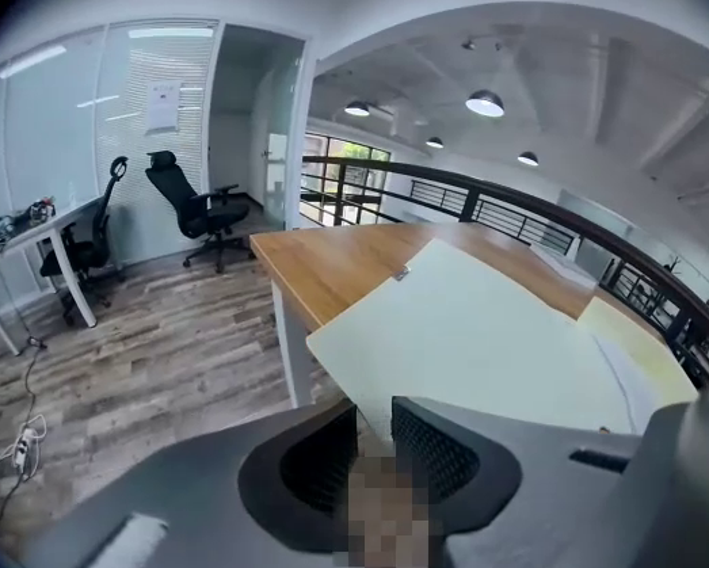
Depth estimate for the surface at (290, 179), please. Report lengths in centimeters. Its depth is about 231.2 cm.
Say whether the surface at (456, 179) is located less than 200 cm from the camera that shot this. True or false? True.
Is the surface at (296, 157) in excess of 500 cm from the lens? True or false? False.
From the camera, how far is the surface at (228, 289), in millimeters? The depth is 1500 mm.
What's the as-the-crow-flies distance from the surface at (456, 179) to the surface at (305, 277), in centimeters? My estimate is 120.9 cm.
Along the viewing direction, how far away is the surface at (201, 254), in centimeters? The depth is 177.9 cm.
